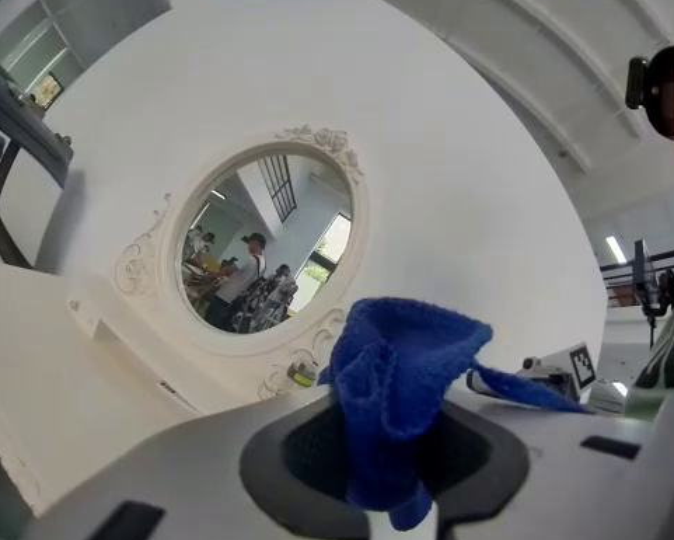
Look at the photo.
Question: What distance separates the blue towelling cloth located at (400, 382) from point (391, 268)?
Answer: Straight line: 0.526 m.

Question: What distance separates point (345, 215) from point (278, 254)?
Answer: Straight line: 0.215 m.

Question: What distance separates point (313, 255) from point (437, 234)?
Answer: Straight line: 0.391 m.

Question: What distance separates point (339, 279) from point (344, 413)?
Answer: Straight line: 0.442 m.

Question: Please report the distance between the lens and point (344, 413).
Answer: Roughly 0.079 m from the viewpoint.

Question: I need to know: is point (313, 255) nearer the camera than the blue towelling cloth located at (400, 382) is?
Answer: No.

Question: how far away is point (437, 234) from the camera in this shot
Answer: Estimated at 0.617 m.

Question: Checking: how far is point (278, 254) from my camera right now?
Answer: 0.575 m.

